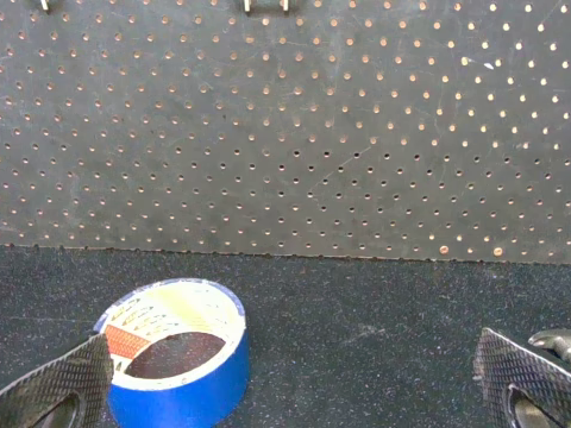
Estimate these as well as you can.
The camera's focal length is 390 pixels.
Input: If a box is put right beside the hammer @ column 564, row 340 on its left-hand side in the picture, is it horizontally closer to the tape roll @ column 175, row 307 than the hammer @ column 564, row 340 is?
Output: Yes.
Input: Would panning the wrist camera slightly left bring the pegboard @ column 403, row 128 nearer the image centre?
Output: No.
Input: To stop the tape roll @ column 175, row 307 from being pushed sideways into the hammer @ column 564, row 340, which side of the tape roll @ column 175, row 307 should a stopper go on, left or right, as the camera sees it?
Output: Right.
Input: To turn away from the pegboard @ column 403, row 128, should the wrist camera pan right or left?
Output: Left.
